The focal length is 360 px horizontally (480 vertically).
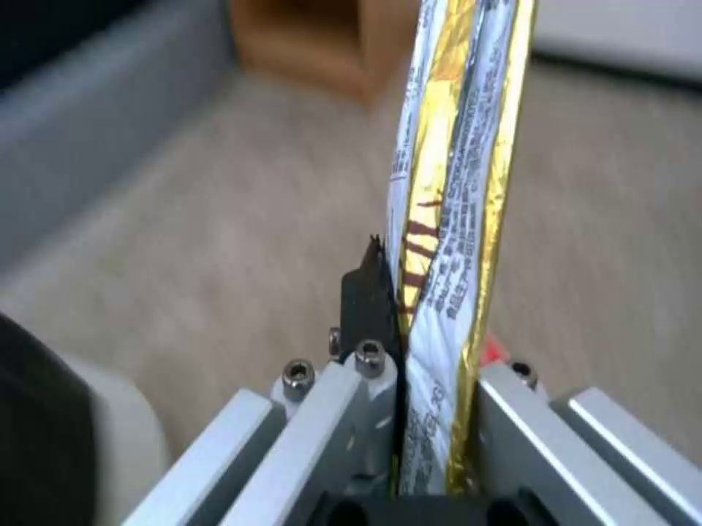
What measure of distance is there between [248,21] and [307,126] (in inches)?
12.66

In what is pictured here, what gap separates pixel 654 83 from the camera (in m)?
0.816

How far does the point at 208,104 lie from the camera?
90.9 centimetres

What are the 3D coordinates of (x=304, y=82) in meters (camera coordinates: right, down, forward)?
(-0.121, -0.346, 0.900)

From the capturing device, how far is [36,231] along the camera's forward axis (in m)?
0.667

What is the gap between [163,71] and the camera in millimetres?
791

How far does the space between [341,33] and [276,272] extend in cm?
56.8

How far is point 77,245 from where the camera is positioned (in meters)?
0.676

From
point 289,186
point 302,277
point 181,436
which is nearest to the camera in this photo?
point 181,436

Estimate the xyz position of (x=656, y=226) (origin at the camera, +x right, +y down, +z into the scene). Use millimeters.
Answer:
(530, -50, 617)

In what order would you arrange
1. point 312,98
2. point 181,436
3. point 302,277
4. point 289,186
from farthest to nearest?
1. point 312,98
2. point 289,186
3. point 302,277
4. point 181,436

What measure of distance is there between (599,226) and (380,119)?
47.0 centimetres

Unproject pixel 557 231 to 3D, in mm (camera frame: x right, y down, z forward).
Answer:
(362, -43, 624)

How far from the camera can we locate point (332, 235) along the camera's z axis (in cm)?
65.0

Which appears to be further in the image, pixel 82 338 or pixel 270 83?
pixel 270 83

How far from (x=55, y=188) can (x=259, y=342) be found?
19.02 inches

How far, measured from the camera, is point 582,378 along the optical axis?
0.485 metres

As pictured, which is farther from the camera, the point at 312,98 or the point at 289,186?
the point at 312,98

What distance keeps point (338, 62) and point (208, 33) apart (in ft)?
1.115

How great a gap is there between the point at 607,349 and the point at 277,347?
0.478 metres

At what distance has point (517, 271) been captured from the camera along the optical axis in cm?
58.5

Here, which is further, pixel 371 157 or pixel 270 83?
pixel 270 83

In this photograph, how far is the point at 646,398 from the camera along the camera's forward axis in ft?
1.531
